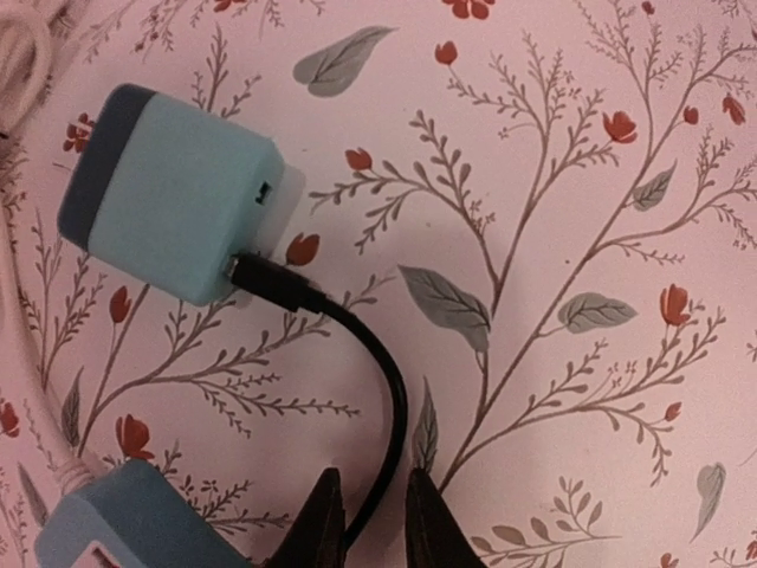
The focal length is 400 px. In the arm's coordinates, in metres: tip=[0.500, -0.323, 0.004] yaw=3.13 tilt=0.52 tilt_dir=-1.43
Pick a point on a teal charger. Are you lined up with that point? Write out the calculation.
Teal charger: at (174, 184)
Where the gripper would land: (377, 481)
Offset right in the image ≈ -0.042 m
Offset up in the image ≈ 0.072 m
Image right, in the arm's axes = (cos(yaw), sin(yaw)) = (cos(3.13), sin(3.13)) = (-1.000, 0.012)
Image up, in the arm's axes = (-sin(yaw), cos(yaw)) = (-0.012, -1.000)
Move = offset right · image right + offset up · image up = -0.042 · (-1.000, 0.012) + 0.072 · (-0.012, -1.000) = (0.041, -0.073) m
Target = tip + move = (0.500, -0.323) + (0.041, -0.073) = (0.541, -0.396) m
Distance to move = √(0.041² + (-0.073)²) = 0.084 m
Lined up (within 0.02 m)? 0.084 ≥ 0.02, so no
